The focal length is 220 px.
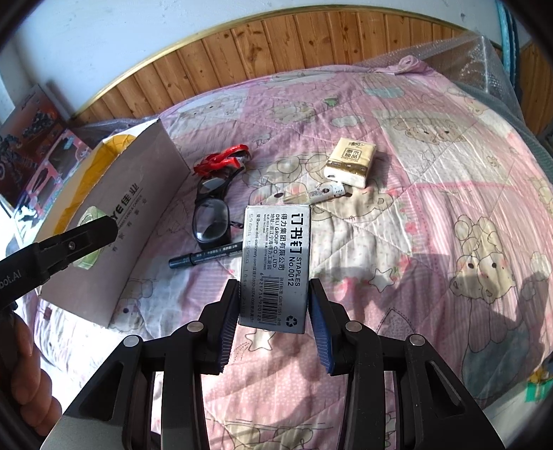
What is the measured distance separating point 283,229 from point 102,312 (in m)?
0.289

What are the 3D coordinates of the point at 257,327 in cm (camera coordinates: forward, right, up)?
(10.9, -1.0, -5.5)

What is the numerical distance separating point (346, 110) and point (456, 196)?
270mm

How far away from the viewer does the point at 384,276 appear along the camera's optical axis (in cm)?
19.1

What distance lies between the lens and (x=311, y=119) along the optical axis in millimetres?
379

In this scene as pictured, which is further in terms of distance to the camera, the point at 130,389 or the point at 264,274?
the point at 264,274

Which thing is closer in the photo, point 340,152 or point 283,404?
point 283,404

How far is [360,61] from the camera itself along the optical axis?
505 millimetres

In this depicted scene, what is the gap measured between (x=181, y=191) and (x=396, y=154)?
13.85 inches

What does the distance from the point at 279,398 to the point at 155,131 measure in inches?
14.68

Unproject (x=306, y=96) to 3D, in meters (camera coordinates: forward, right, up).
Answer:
(0.455, 0.072, 0.306)

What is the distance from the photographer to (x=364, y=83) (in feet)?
1.487

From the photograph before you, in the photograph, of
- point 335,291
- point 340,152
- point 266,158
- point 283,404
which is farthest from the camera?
point 266,158

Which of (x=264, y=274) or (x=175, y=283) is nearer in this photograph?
(x=264, y=274)

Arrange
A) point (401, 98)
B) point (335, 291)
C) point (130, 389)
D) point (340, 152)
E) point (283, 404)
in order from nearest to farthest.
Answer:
point (130, 389)
point (283, 404)
point (335, 291)
point (340, 152)
point (401, 98)

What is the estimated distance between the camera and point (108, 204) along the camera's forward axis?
8.74 inches

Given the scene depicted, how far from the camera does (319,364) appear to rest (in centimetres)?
16.0

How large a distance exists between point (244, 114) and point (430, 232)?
0.442m

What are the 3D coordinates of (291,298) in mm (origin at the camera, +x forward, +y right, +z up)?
(107, 8, -37)

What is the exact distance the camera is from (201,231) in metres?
0.270

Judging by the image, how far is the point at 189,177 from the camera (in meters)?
0.361

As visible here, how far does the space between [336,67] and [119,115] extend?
0.803 m

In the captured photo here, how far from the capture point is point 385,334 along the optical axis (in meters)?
0.161
